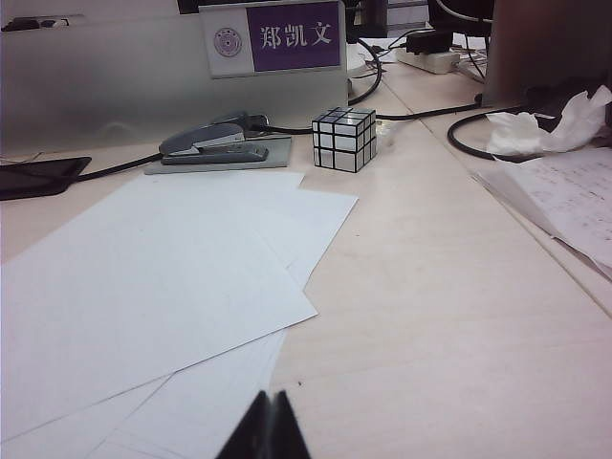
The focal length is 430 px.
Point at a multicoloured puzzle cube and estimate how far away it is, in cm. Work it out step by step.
Location: (342, 131)
Edges: (313, 139), (375, 139)
Size in the image = 375 - 313 = 62 px
Real size ≈ 7.4 cm
Depth = focal length * real size / size in the image = 430 * 7.4 / 62 = 51.3 cm
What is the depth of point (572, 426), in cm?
22.9
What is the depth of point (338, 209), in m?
0.435
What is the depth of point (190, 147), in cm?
54.7
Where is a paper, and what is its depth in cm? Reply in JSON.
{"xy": [164, 244], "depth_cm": 40.6}
